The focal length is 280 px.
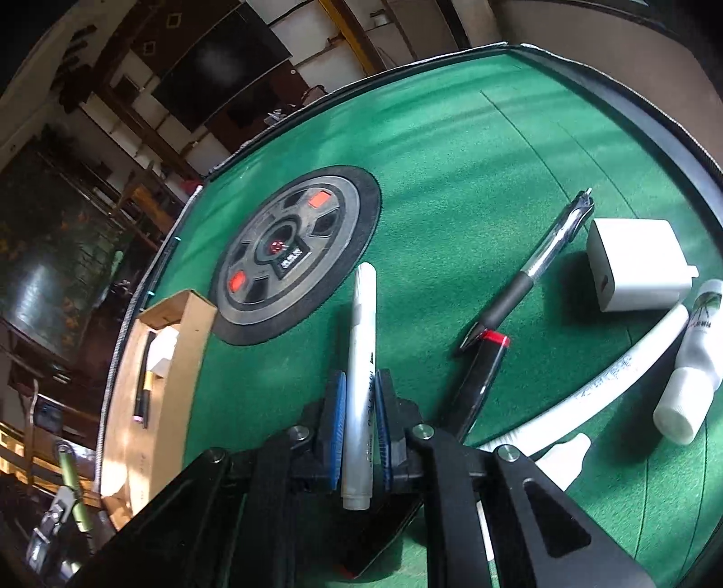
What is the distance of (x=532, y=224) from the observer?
14.9 cm

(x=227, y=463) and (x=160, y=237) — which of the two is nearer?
(x=227, y=463)

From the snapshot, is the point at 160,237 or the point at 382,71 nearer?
the point at 160,237

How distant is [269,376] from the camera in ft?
0.634

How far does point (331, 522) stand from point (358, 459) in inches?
2.69

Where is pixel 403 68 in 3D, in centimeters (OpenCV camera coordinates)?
(8.8, -47.8, 40.8)

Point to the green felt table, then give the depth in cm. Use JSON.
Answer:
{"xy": [452, 158], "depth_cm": 21.6}

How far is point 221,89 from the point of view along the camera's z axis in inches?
63.94

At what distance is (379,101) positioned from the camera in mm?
376

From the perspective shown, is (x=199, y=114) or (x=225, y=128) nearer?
(x=199, y=114)

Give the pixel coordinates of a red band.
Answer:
(495, 339)

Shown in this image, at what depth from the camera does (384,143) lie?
0.927 ft

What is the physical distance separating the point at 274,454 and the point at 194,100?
2869 mm

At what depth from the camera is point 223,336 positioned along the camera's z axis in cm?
24.7

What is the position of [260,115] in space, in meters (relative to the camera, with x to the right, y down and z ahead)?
(-0.908, -1.729, 1.985)

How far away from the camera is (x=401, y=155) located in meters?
0.253

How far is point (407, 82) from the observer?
377 mm

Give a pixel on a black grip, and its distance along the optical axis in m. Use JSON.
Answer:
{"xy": [506, 303], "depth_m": 0.127}

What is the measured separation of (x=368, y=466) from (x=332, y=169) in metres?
0.309

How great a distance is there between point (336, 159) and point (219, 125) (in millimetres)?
2669

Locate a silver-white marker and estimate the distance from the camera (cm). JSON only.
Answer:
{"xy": [360, 385], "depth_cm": 11.4}
